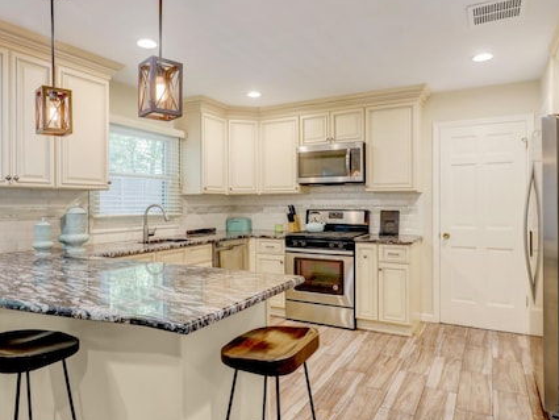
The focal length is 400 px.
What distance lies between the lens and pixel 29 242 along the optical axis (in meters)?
3.05

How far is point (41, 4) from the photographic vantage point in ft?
7.54

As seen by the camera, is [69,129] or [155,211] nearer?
[69,129]

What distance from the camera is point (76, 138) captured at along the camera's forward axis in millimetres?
3075

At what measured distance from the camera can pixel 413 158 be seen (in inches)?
163

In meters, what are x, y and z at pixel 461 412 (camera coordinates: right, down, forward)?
(1.12, 1.24, 2.57)

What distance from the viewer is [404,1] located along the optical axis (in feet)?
7.64

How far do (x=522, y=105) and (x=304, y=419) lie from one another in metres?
3.51

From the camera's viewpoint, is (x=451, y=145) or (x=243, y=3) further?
(x=451, y=145)

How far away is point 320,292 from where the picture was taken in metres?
4.27

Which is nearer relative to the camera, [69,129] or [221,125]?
[69,129]

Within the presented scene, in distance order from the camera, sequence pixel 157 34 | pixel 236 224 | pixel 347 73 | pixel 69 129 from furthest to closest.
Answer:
1. pixel 236 224
2. pixel 347 73
3. pixel 157 34
4. pixel 69 129

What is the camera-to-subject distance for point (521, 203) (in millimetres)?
3945

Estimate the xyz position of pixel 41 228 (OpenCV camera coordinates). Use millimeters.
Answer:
(-1617, 120, 2717)

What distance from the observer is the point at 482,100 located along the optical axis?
411cm

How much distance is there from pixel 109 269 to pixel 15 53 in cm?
166

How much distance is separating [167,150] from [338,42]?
2386 mm

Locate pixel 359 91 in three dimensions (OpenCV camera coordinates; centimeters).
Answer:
(85, -127, 425)

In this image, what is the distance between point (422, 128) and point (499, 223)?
1.23m

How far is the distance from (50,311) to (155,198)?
9.81ft

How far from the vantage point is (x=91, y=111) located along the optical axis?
10.4ft

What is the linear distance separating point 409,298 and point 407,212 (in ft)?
3.26

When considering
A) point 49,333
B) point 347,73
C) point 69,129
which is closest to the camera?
point 49,333
